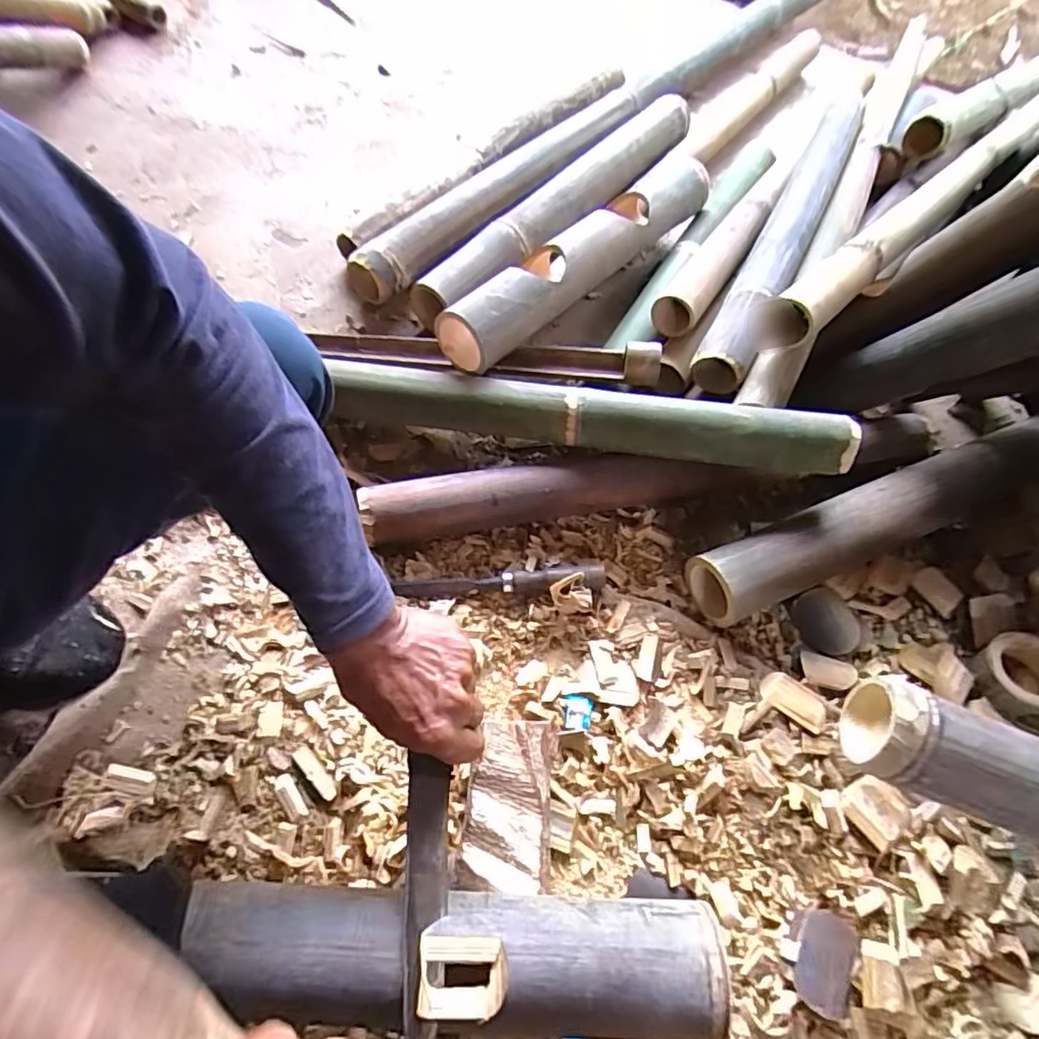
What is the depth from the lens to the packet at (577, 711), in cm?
55.6
